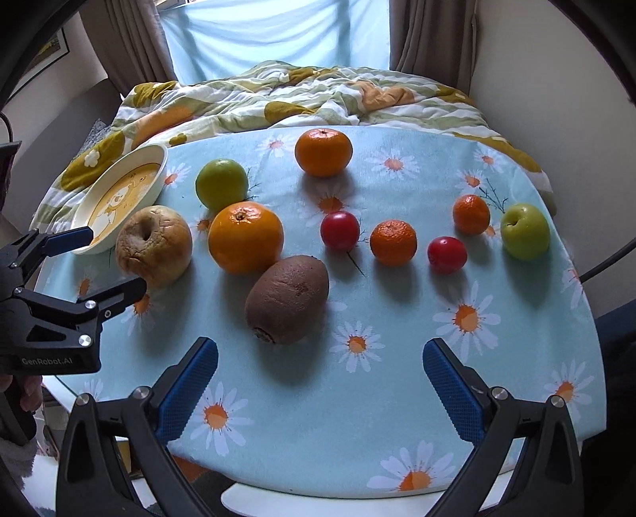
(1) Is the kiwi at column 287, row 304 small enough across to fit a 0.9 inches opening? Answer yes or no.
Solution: no
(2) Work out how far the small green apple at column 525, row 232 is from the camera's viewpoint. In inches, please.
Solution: about 5.9 inches
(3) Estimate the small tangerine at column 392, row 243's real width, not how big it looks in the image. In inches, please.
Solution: about 1.4 inches
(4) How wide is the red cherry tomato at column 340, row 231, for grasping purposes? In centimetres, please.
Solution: about 3.0 centimetres
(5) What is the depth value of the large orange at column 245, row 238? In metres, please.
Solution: about 0.158 metres
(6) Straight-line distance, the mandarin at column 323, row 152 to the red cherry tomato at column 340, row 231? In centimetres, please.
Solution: about 8.6 centimetres
